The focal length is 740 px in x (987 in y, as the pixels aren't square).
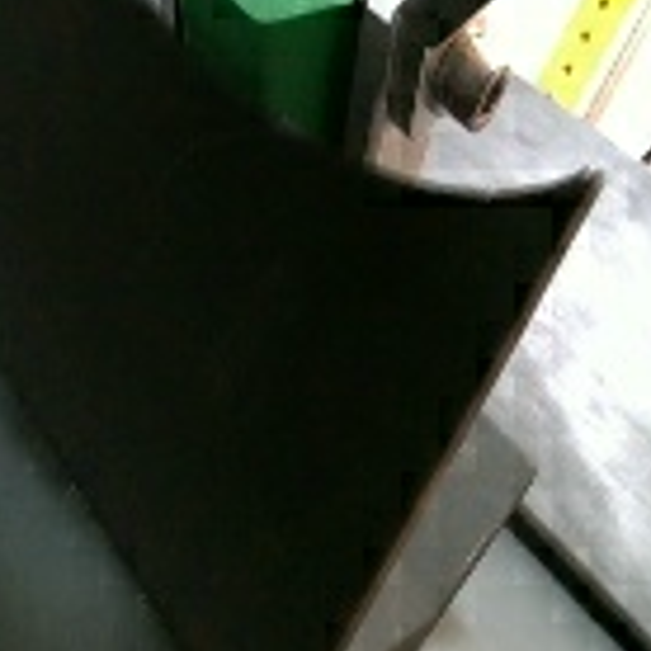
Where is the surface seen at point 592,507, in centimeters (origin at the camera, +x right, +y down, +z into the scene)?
(10.7, 5.5, 31.9)

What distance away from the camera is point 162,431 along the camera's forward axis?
0.383ft

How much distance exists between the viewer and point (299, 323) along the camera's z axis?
0.356ft

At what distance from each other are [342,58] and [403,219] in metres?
0.03

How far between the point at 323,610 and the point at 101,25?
8.4 cm

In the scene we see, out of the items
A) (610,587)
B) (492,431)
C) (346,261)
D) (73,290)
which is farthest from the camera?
(610,587)

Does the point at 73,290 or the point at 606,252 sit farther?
the point at 606,252

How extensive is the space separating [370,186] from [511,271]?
0.02m

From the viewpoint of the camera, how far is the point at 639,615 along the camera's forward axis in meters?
0.30

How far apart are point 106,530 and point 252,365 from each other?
0.03 metres

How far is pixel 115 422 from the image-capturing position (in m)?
0.12

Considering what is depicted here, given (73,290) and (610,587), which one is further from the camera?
(610,587)

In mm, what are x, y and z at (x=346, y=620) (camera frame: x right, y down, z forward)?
(3, 30, 104)

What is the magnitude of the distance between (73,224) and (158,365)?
2.8cm

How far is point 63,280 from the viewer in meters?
0.13

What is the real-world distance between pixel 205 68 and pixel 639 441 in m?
0.28

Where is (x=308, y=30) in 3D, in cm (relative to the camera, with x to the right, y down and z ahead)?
(-0.3, -3.5, 11.5)

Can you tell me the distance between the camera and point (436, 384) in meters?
0.10

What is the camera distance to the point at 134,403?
0.392ft

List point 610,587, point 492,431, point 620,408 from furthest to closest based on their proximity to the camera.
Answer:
1. point 620,408
2. point 610,587
3. point 492,431

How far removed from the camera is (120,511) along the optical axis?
11.9 cm

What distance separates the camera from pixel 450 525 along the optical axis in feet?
0.60

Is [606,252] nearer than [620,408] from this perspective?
No
